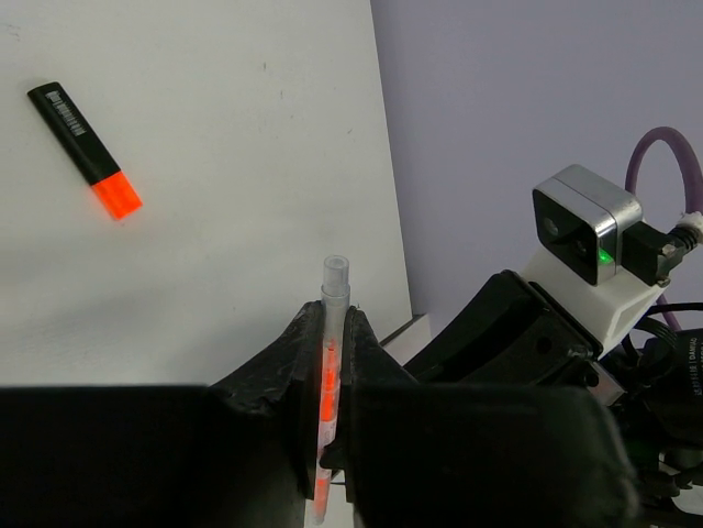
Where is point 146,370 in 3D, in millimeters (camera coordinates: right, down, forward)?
(-176, 87, 368)

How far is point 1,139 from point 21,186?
0.105 feet

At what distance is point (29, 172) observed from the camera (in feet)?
0.99

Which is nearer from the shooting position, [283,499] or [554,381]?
[283,499]

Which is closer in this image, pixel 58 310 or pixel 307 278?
pixel 58 310

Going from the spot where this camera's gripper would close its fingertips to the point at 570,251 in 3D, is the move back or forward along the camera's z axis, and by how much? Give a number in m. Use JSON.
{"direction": "forward", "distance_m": 0.044}

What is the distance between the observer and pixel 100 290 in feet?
1.11

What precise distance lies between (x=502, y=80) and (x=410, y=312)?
416 millimetres

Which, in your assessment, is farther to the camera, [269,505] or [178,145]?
[178,145]

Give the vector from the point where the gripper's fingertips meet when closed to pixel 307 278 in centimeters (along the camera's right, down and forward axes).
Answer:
(-5.0, -0.3, 40.0)

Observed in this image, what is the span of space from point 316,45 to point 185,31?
0.22m

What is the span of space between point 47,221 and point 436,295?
64.0 cm

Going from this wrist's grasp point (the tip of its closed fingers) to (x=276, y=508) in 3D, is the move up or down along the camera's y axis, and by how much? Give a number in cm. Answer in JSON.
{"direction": "down", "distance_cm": 2.1}

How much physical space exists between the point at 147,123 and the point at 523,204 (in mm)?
562

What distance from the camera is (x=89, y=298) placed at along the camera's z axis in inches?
13.04

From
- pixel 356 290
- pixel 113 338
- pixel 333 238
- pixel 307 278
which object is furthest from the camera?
pixel 356 290

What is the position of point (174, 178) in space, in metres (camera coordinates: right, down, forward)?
(-0.164, -0.082, 0.397)

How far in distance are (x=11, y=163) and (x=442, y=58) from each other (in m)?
0.64

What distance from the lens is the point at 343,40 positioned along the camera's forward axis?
642mm

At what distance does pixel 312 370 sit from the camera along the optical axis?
0.09 m

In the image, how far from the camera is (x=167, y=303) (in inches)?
15.23

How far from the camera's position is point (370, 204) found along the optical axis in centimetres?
69.0

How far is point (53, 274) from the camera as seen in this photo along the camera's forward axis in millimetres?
311

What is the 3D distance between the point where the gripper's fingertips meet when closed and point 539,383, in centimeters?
9.8

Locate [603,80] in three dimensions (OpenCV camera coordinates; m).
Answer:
(0.358, -0.266, 0.607)

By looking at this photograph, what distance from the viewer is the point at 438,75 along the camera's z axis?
72.4 cm

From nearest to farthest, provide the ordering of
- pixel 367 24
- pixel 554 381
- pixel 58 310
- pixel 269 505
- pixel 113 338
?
pixel 269 505 < pixel 554 381 < pixel 58 310 < pixel 113 338 < pixel 367 24
